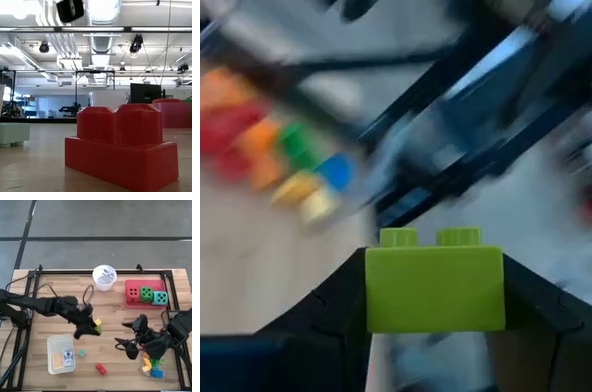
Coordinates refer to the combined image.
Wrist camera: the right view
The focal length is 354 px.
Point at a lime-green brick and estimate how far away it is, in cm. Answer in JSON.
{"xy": [436, 288], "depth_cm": 7.9}
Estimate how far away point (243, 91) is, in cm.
44.3
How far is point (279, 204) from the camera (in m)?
0.438
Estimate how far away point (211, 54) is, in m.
0.474
